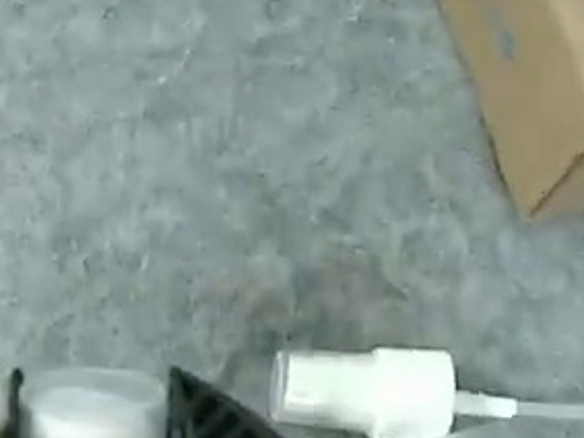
Query: How far from the camera would you say the box at (521, 27) is (m)?
Result: 0.265 meters
Query: From where this photo was taken, how far away is pixel (343, 387) (m)?
Result: 0.227 meters
Query: Let me know the depth of pixel (172, 422). In m, please.
Result: 0.128 meters
Query: Nearer to camera: pixel (161, 360), or pixel (184, 50)?
Result: pixel (161, 360)
Query: Find the distance between pixel (289, 124) and the camera. In m, please.
Result: 0.284 meters
Query: What is the distance between the camera and pixel (498, 323) (m)?
Result: 0.266 meters
Query: Tell me the distance from the viewpoint to pixel (98, 15). In m, please.
Result: 0.298 meters
